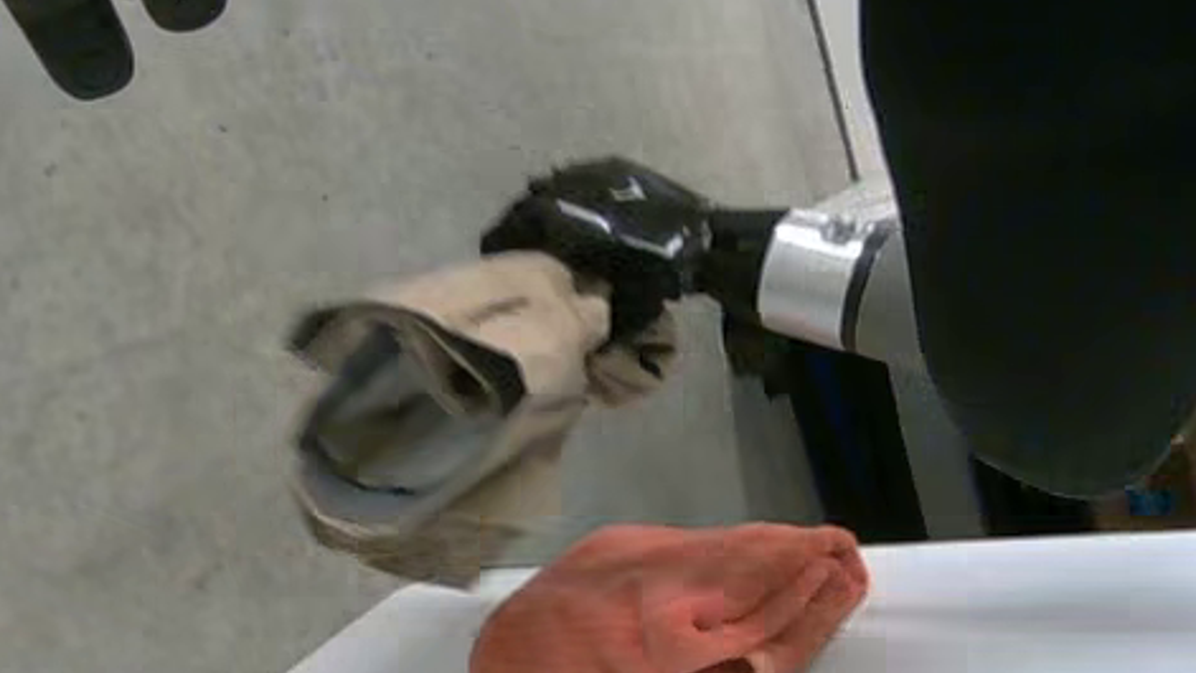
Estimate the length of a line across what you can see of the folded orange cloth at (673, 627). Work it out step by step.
Physical size ≈ 22.7 cm
Opposite edges: (481, 627), (839, 627)
Apparent size = 839 - 481 = 358 px
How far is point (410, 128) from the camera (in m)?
1.126
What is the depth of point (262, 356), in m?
0.889
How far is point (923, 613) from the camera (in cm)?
62.1
